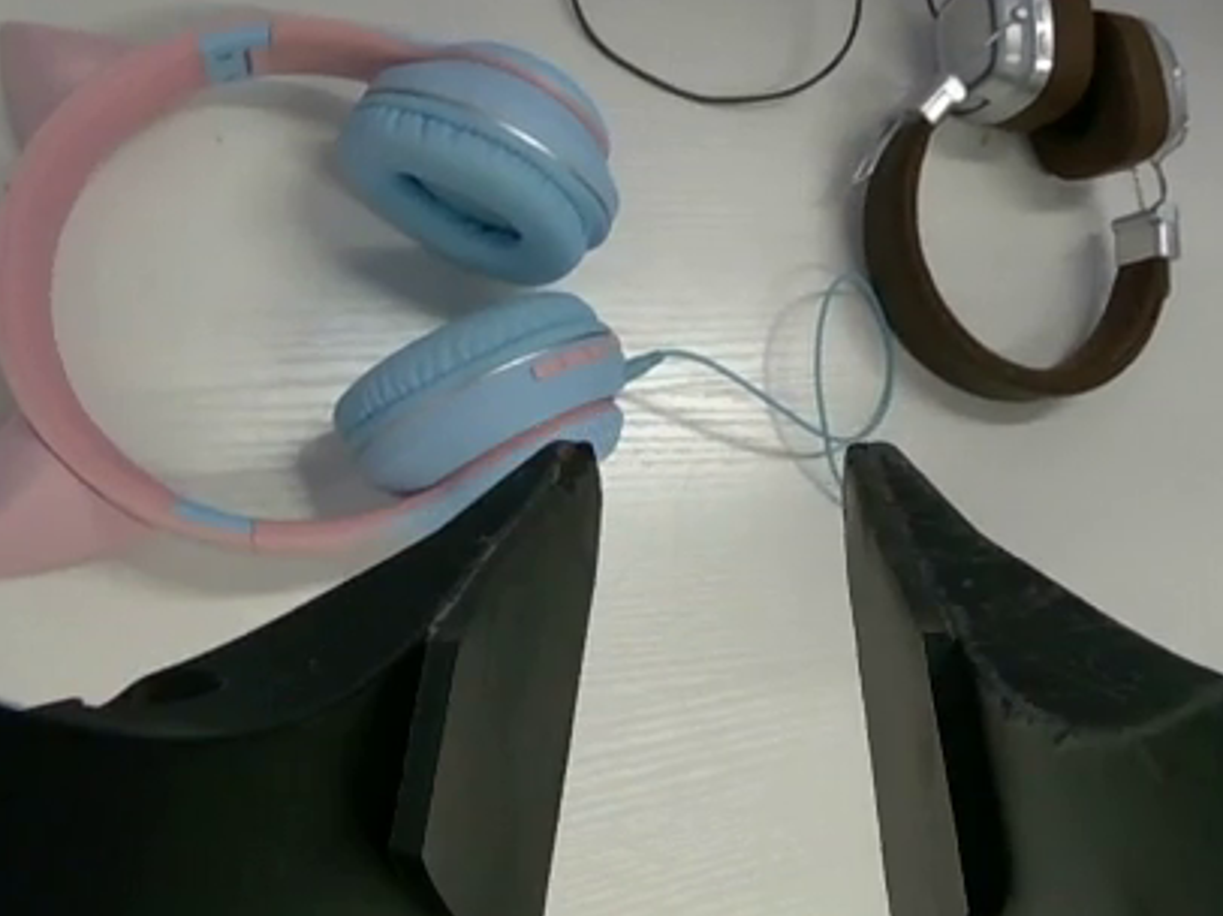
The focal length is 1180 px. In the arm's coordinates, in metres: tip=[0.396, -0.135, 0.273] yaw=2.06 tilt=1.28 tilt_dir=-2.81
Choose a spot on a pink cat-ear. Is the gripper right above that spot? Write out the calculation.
Pink cat-ear: at (46, 61)
Spot straight below the gripper: (357, 645)
Error right in the picture: about -0.115 m
Error up in the picture: about 0.173 m
Picture right, in the arm's axes = (cos(yaw), sin(yaw)) = (cos(2.06), sin(2.06)) = (-0.470, 0.883)
Picture up, in the arm's axes = (-sin(yaw), cos(yaw)) = (-0.883, -0.470)
Move = error right * picture right + error up * picture up = -0.115 * (-0.470, 0.883) + 0.173 * (-0.883, -0.470) = (-0.099, -0.183) m
Target = tip + move = (0.396, -0.135) + (-0.099, -0.183) = (0.297, -0.318) m
Distance to move = sqrt((-0.099)^2 + (-0.183)^2) = 0.208 m
Lined up (within 0.02 m)? 0.208 >= 0.02, so no
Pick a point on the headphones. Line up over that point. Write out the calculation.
Headphones: at (1049, 67)
Spot straight below the gripper: (357, 645)
Error right in the picture: about 0.249 m
Error up in the picture: about 0.242 m
Picture right, in the arm's axes = (cos(yaw), sin(yaw)) = (cos(2.06), sin(2.06)) = (-0.470, 0.883)
Picture up, in the arm's axes = (-sin(yaw), cos(yaw)) = (-0.883, -0.470)
Move = error right * picture right + error up * picture up = 0.249 * (-0.470, 0.883) + 0.242 * (-0.883, -0.470) = (-0.331, 0.106) m
Target = tip + move = (0.396, -0.135) + (-0.331, 0.106) = (0.065, -0.029) m
Distance to move = sqrt((-0.331)^2 + 0.106^2) = 0.348 m
Lined up to begin with (within 0.02 m)? 0.348 >= 0.02, so no
